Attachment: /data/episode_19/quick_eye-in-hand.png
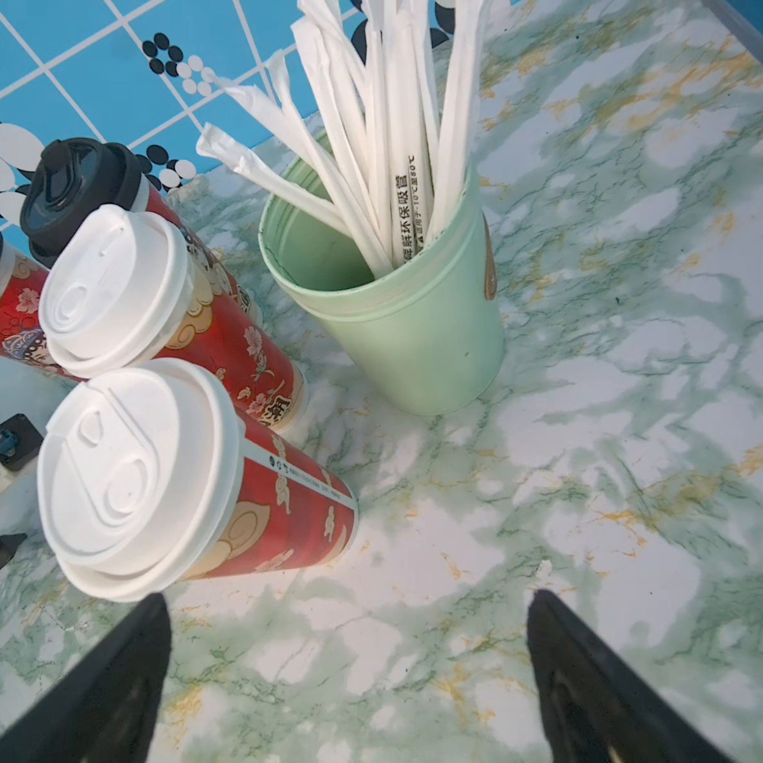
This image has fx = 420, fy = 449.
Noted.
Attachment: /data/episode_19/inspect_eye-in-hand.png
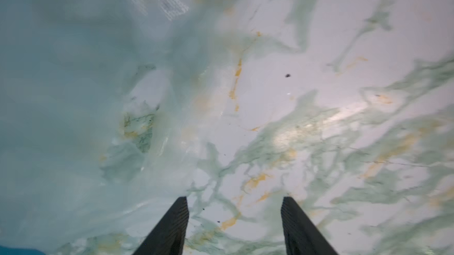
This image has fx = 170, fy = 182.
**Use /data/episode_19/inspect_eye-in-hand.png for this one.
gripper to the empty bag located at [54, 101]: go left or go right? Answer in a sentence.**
For the empty bag located at [54, 101], it's left.

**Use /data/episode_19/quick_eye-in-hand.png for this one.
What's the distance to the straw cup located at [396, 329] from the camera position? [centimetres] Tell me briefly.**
Roughly 20.4 cm from the viewpoint.

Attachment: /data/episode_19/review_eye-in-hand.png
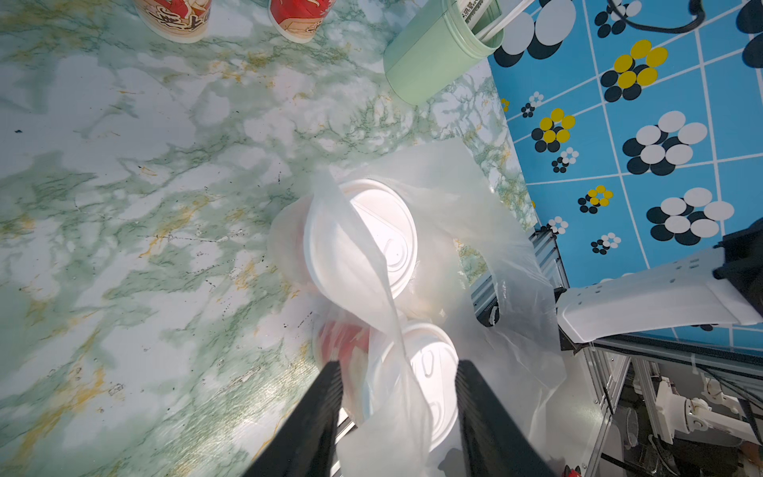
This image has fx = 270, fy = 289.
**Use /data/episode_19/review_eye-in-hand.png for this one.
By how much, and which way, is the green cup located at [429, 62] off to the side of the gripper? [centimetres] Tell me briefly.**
About 5.4 cm right.

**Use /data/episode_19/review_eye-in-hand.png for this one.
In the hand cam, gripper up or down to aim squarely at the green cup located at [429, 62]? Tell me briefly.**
Up, as the camera sees it.

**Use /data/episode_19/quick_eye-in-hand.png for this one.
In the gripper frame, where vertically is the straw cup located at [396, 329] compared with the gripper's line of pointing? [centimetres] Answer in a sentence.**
Nudge it 1.4 cm up.

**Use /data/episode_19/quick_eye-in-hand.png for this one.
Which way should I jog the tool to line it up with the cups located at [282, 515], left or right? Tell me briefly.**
Left, that's it.

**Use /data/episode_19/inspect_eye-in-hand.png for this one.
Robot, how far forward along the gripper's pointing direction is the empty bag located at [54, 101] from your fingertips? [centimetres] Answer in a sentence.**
I'd say 7.0 cm.

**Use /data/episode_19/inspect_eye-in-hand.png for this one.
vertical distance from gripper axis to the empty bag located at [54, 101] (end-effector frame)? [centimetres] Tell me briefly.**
Estimate: 2.7 cm up.

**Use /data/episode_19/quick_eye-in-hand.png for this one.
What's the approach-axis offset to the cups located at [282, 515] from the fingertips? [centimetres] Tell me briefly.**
8.0 cm forward.

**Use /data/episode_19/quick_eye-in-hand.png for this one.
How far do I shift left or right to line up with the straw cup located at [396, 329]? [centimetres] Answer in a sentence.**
It's 2.7 cm right.

